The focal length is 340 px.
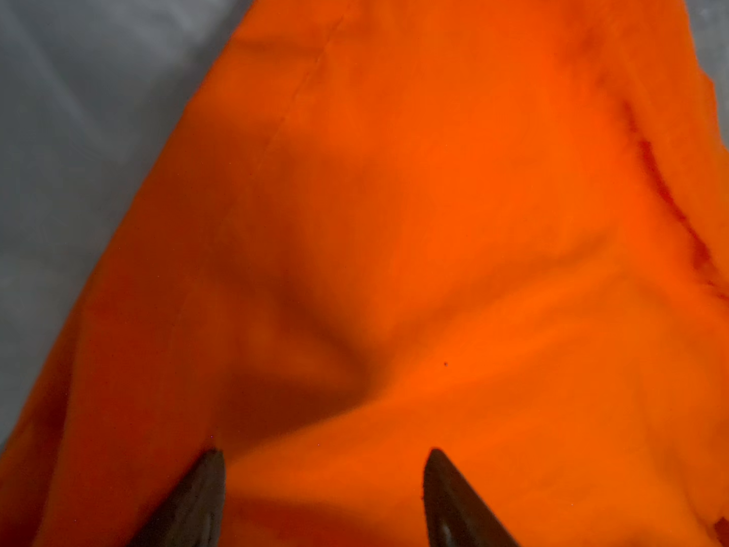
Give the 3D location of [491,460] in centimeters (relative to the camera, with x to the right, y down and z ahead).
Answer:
(4.7, 6.7, 13.7)

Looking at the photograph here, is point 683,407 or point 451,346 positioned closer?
point 451,346

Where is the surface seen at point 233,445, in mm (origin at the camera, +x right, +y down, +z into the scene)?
(-35, 43, 87)

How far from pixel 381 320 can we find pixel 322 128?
0.178ft

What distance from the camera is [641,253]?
168 millimetres

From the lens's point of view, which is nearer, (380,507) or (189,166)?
(189,166)

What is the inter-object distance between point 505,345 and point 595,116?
86 mm

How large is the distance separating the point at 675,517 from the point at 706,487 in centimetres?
4.8

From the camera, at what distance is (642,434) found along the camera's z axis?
0.192m

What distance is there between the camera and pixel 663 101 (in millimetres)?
149

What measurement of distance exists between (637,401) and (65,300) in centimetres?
23.9

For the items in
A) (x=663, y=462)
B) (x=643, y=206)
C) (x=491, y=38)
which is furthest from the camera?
(x=663, y=462)

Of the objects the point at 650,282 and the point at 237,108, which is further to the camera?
the point at 650,282

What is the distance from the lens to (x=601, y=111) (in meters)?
0.138

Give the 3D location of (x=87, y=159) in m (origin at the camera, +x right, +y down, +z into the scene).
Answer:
(-0.065, -0.025, 0.073)

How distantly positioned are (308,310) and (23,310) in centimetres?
6.6

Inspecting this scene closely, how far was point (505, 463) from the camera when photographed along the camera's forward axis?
140 mm

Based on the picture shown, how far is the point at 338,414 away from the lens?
0.099 metres

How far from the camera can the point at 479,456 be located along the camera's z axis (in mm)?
133

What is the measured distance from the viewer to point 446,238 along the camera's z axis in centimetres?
11.3

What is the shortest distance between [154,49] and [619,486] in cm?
25.3

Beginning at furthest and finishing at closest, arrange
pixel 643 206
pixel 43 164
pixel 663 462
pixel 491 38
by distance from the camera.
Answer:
pixel 663 462 → pixel 643 206 → pixel 491 38 → pixel 43 164

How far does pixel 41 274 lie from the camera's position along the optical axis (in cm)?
7.0
